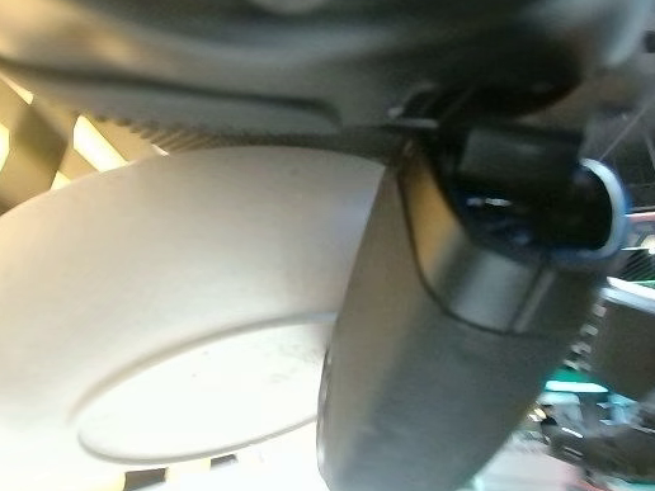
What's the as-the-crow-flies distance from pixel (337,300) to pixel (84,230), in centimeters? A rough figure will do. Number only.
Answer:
5
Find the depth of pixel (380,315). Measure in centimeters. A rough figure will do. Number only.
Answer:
6
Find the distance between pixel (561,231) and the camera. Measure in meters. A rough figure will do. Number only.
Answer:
0.05
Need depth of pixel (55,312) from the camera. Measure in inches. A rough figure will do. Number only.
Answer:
3
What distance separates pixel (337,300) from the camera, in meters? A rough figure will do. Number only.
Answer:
0.07
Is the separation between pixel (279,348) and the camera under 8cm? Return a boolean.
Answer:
false
